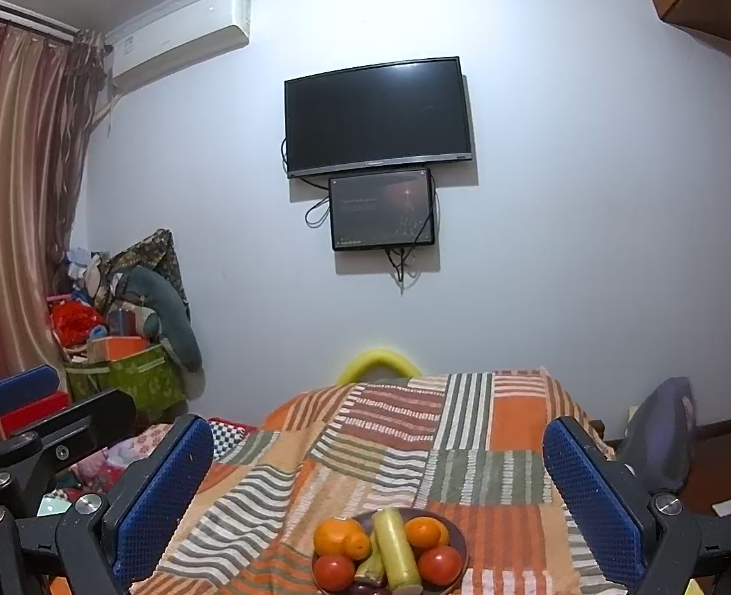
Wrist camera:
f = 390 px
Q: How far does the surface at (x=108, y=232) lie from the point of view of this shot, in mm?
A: It's 1797 mm away.
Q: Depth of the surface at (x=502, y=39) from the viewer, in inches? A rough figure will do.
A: Approximately 51 in.
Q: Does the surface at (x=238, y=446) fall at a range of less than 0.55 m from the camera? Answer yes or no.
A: No
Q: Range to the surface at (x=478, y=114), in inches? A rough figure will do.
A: That's 54 in.
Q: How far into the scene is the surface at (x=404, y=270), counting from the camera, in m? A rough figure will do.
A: 1.51 m, roughly.
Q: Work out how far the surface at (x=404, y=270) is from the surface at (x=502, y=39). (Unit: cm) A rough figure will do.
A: Straight line: 107 cm.
